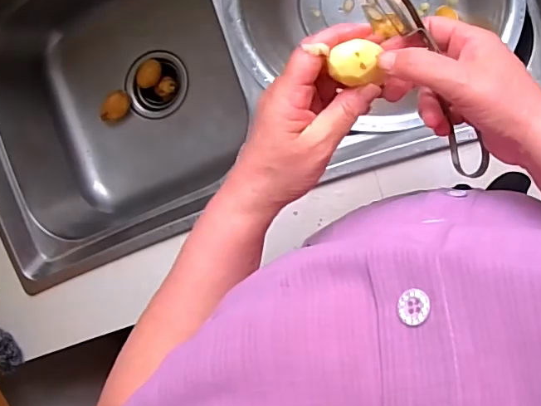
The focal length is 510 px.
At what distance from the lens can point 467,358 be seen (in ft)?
0.581

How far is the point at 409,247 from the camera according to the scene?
0.205 m

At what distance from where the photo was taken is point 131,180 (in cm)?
78.7

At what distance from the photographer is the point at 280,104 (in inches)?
12.53

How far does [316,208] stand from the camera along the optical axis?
0.561 metres

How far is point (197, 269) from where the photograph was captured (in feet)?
1.145

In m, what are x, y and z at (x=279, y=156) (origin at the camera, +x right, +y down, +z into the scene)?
(0.005, -0.029, 0.322)

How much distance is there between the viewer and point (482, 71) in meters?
0.280

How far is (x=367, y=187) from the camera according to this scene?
0.540m

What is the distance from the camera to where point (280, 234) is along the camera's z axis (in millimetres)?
578
